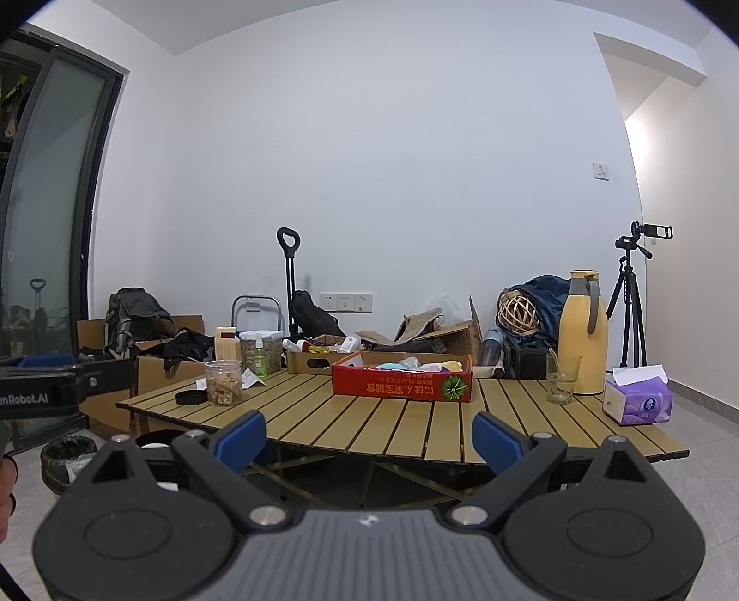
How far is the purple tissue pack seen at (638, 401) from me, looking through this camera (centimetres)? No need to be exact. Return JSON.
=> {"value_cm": 50}
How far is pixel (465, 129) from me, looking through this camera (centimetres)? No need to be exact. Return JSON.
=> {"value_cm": 141}
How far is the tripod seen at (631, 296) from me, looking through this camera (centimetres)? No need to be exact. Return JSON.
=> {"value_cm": 106}
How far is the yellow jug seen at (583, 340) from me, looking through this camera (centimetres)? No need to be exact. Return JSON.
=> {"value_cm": 72}
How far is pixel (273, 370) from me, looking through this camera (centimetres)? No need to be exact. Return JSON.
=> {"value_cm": 105}
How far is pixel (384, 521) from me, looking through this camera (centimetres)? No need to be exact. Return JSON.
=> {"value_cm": 5}
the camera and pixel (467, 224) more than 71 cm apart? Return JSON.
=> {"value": true}
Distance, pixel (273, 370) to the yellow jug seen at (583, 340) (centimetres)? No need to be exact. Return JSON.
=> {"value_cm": 89}
